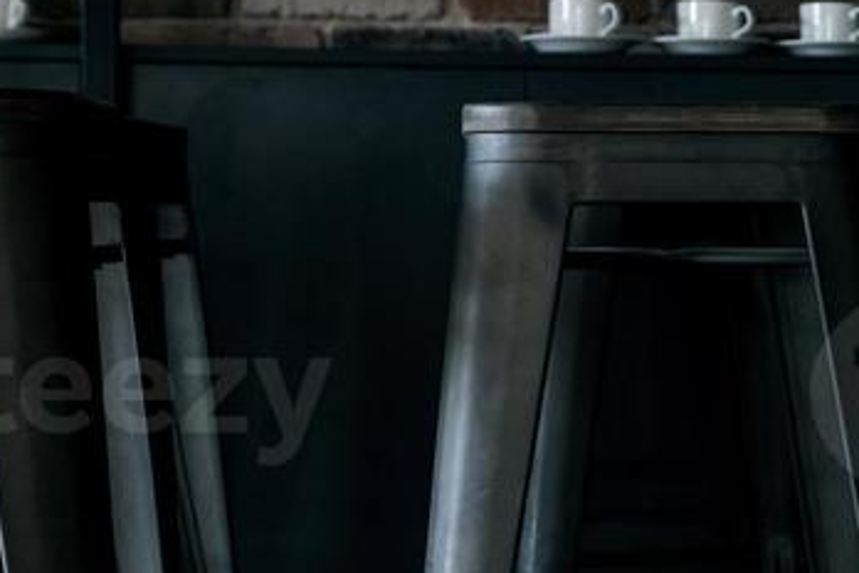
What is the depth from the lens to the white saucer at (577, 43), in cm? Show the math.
Opposite edges: (522, 41), (627, 47)
True size across the view ≈ 12.4 cm
Size in the image = √((627 - 522)² + (47 - 41)²) = 105 px
Focal length ≈ 2440 px
Depth = focal length × true size / size in the image = 2440 × 12.4 / 105 = 288.2 cm
